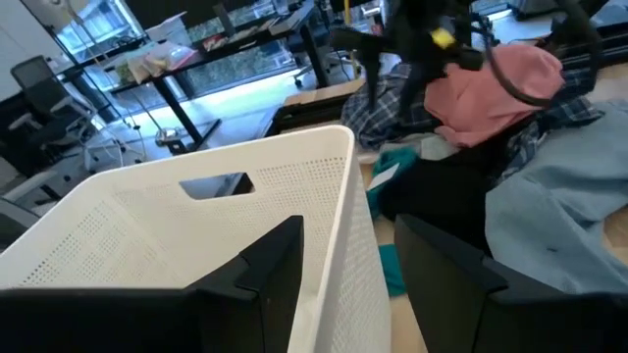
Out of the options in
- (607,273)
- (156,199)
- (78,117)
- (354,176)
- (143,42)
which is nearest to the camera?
(354,176)

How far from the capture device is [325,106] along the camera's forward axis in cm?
74.7

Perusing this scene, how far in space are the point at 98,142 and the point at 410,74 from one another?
156.89 inches

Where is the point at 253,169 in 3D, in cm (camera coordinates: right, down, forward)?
(-5.3, -0.9, 27.0)

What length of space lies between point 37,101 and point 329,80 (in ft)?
8.487

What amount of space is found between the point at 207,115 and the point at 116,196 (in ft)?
10.961

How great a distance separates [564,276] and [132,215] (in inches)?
16.63

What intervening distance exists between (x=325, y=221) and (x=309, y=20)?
2104mm

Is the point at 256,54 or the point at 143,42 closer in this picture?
the point at 143,42

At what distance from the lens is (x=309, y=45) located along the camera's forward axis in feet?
7.120

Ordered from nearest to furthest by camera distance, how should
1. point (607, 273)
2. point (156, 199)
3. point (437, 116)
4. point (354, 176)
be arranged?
point (354, 176) → point (607, 273) → point (156, 199) → point (437, 116)

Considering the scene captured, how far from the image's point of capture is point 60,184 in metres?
2.847

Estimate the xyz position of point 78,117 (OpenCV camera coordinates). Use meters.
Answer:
(-2.341, -0.613, 3.087)

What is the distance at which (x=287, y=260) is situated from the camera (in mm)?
80

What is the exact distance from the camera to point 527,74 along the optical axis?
14.25 inches

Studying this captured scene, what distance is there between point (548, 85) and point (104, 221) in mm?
501

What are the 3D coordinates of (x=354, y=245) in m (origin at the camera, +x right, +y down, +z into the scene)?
(0.023, 0.040, 0.191)

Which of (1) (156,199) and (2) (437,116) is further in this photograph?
(2) (437,116)

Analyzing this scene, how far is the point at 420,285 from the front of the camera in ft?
0.280

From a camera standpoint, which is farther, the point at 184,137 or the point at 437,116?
the point at 184,137

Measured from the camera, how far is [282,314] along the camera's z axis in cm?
7.6

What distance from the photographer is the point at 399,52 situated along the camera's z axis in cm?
35.3

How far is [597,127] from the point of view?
0.378 meters
